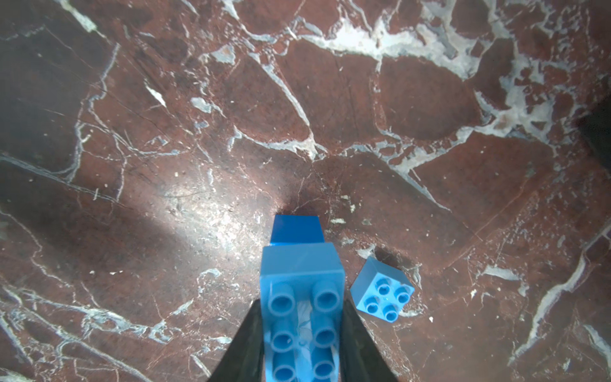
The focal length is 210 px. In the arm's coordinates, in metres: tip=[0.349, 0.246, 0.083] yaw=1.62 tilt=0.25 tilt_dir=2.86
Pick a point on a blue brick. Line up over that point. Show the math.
Blue brick: pixel (382, 288)
Where the gripper would land: (301, 310)
Error right in the picture ≈ 0.064 m
Error up in the picture ≈ -0.030 m (as if seen from straight overhead; perspective puts the point's pixel above the landing spot)
Picture right, in the arm's axes = (cos(yaw), sin(yaw)) = (cos(1.62), sin(1.62)) = (-0.049, 0.999)
Picture up, in the arm's axes = (-sin(yaw), cos(yaw)) = (-0.999, -0.049)
Move = error right · picture right + error up · picture up = 0.064 · (-0.049, 0.999) + (-0.030) · (-0.999, -0.049) = (0.027, 0.065) m
Target = tip + move = (0.349, 0.246) + (0.027, 0.065) = (0.376, 0.311) m
Distance to move = √(0.027² + 0.065²) = 0.070 m
Lined up already (within 0.02 m)? 0.070 ≥ 0.02, so no
